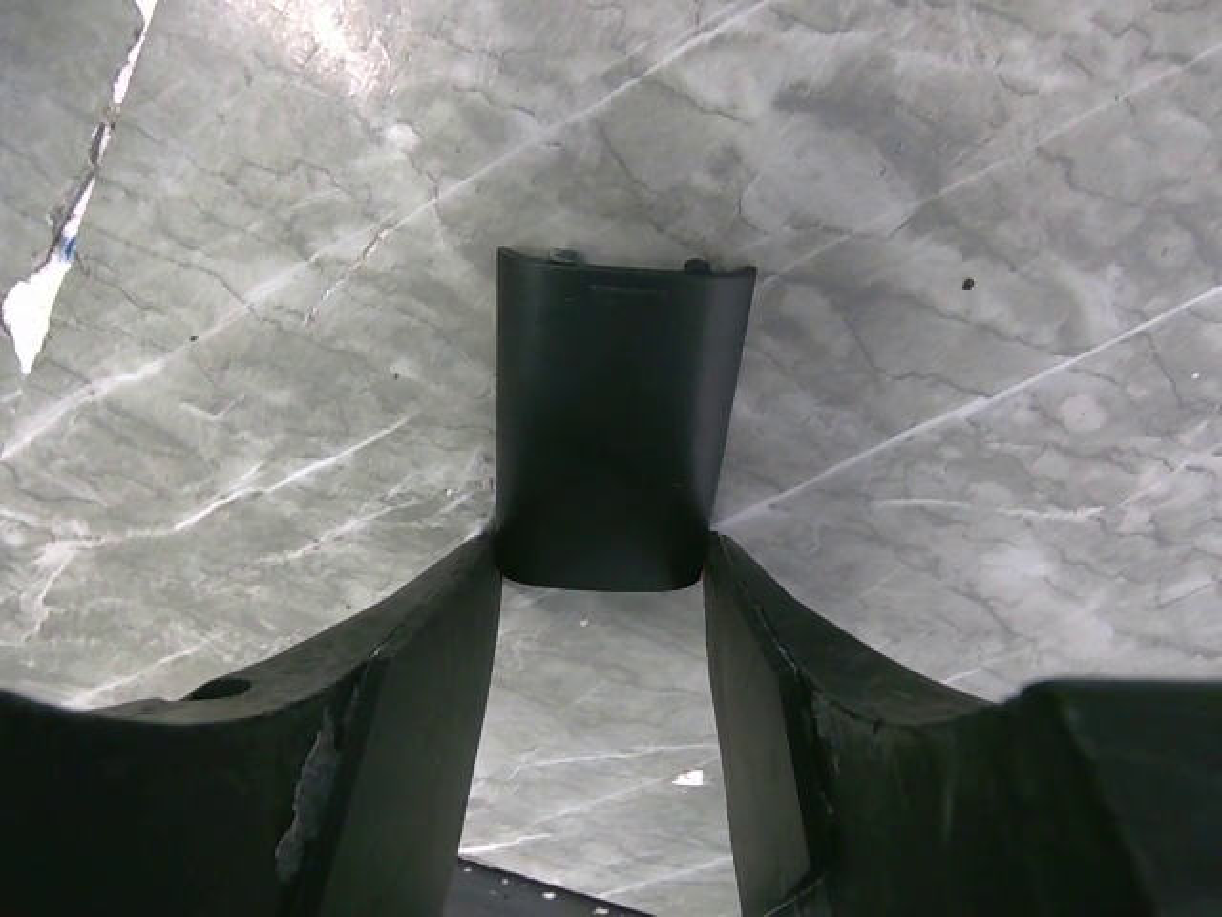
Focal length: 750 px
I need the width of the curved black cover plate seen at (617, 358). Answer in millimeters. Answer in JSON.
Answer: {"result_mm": 39}
